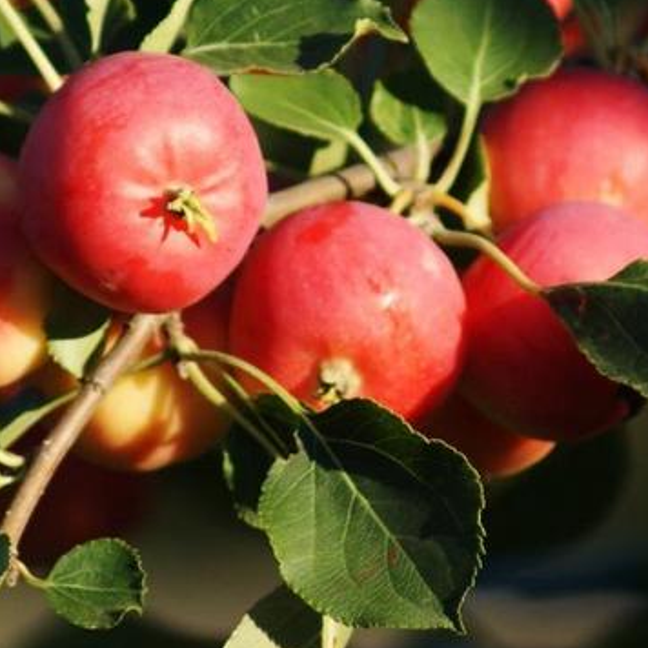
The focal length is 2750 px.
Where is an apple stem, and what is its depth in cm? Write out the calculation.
Pixel: (212, 390)
Edge pixels: (166, 323), (275, 457)
Span in the image = sqrt((275 - 166)**2 + (457 - 323)**2) = 173 px
Real span ~ 3.1 cm
Distance = focal length * real span / span in the image = 2750 * 3.1 / 173 = 49.3 cm
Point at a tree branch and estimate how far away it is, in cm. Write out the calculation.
Pixel: (337, 184)
Edge pixels: (264, 212), (437, 148)
Span in the image = sqrt((437 - 264)**2 + (212 - 148)**2) = 184 px
Real span ~ 3.5 cm
Distance = focal length * real span / span in the image = 2750 * 3.5 / 184 = 52.3 cm
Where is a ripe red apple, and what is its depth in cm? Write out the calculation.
Pixel: (142, 182)
Edge pixels: (141, 53), (144, 310)
Span in the image = sqrt((144 - 141)**2 + (310 - 53)**2) = 257 px
Real span ~ 4.3 cm
Distance = focal length * real span / span in the image = 2750 * 4.3 / 257 = 46.0 cm
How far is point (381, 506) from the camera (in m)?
0.466
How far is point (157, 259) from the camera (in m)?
0.459
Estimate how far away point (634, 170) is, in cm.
52.8
